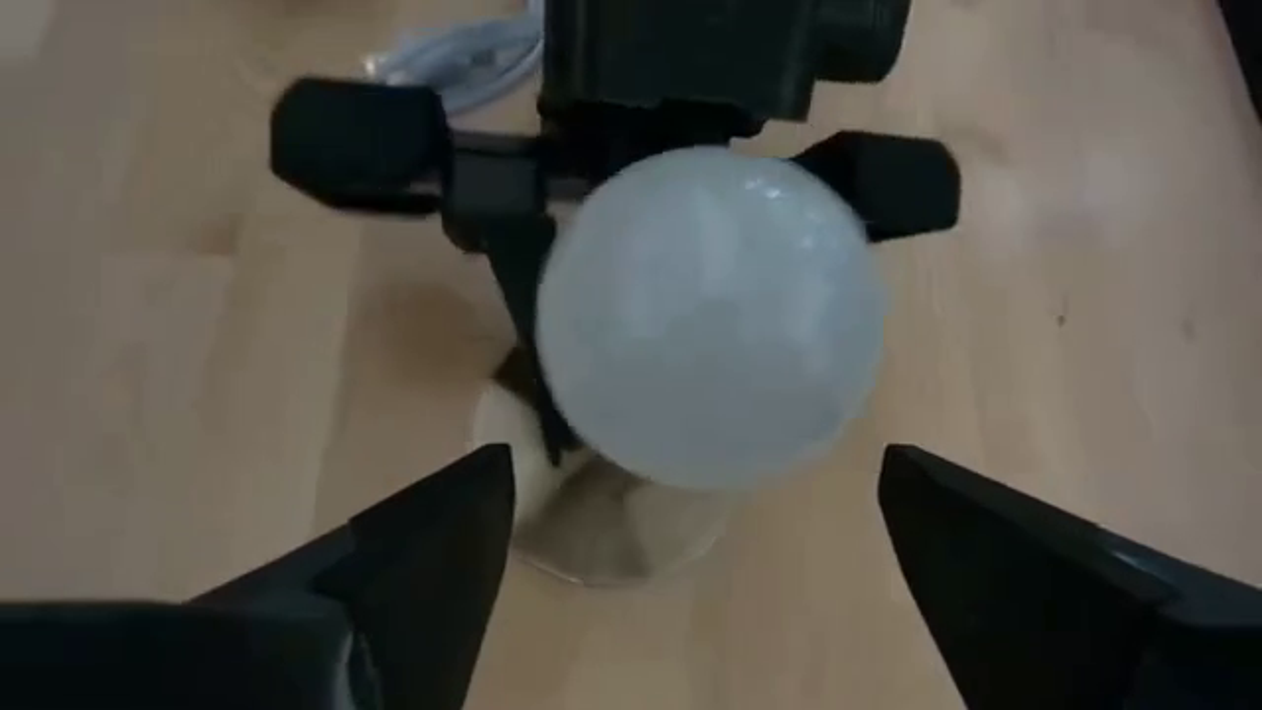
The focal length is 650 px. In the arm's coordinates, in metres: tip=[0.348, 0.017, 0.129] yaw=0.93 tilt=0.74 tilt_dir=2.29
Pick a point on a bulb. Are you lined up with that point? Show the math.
Bulb: at (704, 314)
Where the gripper would land, going straight down: (596, 534)
Error right in the image ≈ -0.004 m
Error up in the image ≈ 0.018 m
Image right, in the arm's axes = (cos(yaw), sin(yaw)) = (cos(0.93), sin(0.93)) = (0.598, 0.802)
Image up, in the arm's axes = (-sin(yaw), cos(yaw)) = (-0.802, 0.598)
Move = error right × image right + error up × image up = -0.004 × (0.598, 0.802) + 0.018 × (-0.802, 0.598) = (-0.017, 0.008) m
New position = tip + move = (0.348, 0.017) + (-0.017, 0.008) = (0.331, 0.025) m
Length of the move = √((-0.017)² + 0.008²) = 0.019 m
Lined up (within 0.02 m)? 0.019 < 0.02, so yes
